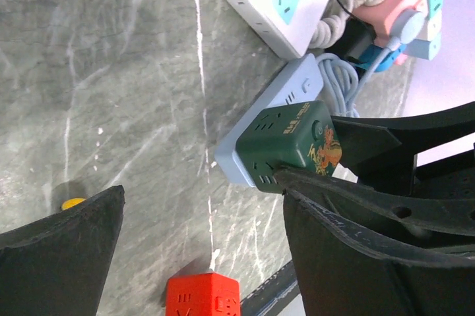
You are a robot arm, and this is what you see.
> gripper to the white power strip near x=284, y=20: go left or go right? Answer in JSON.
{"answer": "right"}
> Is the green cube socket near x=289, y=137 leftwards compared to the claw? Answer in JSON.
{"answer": false}
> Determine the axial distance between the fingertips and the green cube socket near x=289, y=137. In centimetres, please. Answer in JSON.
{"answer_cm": 5.1}
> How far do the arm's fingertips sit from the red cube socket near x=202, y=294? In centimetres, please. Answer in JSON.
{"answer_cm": 18.1}
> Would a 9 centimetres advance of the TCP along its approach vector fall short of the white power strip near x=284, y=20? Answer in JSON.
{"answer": true}
